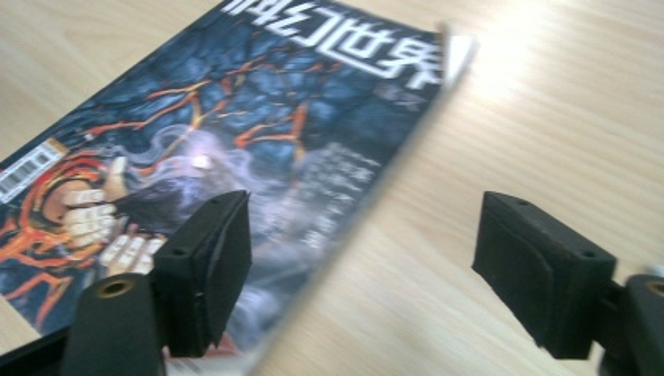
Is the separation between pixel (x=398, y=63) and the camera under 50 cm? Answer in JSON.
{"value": true}
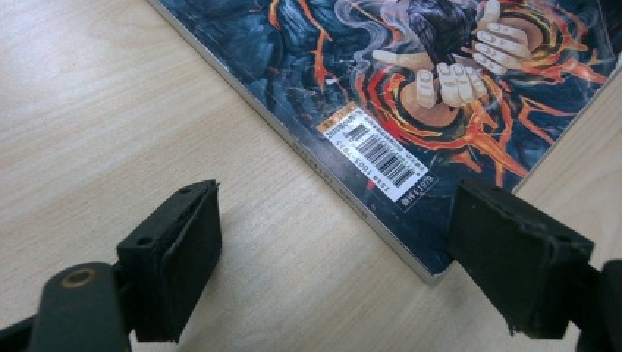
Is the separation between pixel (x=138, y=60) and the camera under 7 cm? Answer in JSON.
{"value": false}
